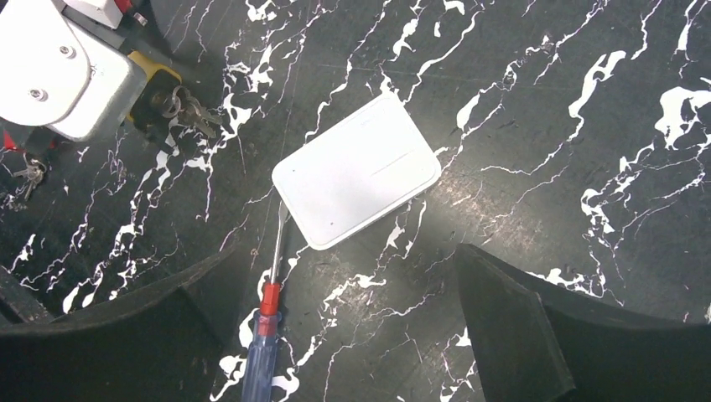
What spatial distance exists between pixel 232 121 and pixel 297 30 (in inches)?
3.41

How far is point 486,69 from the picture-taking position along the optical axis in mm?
253

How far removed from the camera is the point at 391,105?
0.793ft

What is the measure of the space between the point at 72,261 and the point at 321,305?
0.745 feet

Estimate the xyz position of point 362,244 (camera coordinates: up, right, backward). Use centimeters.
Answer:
(-2.9, 0.5, -26.5)

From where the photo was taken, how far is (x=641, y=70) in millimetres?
234

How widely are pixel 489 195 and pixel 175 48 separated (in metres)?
0.276

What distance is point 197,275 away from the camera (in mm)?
105

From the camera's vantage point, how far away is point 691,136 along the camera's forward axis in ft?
0.748

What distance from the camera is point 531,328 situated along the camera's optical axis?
8.6 cm

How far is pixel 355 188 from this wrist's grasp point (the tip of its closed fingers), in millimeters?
99

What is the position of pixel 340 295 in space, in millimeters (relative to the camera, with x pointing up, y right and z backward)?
(-67, -11, -267)

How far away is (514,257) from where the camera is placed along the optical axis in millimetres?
246

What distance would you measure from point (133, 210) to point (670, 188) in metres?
0.394

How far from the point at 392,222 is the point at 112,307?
0.198m

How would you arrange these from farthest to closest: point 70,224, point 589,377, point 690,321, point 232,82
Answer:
1. point 70,224
2. point 232,82
3. point 690,321
4. point 589,377

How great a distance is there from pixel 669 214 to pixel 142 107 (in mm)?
379

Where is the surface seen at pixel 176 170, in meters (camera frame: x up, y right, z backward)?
(0.028, -0.147, -0.296)

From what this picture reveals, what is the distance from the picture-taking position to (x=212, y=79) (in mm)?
293

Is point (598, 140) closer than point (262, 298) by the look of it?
Yes

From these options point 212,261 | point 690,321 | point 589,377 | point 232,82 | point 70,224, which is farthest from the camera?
point 70,224

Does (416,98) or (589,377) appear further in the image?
(416,98)

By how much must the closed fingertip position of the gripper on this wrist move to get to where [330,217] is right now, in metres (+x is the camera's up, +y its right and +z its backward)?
(0.011, -0.015, -0.097)

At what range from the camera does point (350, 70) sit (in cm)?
27.1

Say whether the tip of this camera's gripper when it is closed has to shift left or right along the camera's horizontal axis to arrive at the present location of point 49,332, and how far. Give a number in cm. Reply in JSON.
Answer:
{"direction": "left", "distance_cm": 4.5}

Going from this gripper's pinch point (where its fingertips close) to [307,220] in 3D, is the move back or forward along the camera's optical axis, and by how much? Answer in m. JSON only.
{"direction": "forward", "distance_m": 0.101}

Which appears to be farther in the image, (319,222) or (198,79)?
(198,79)
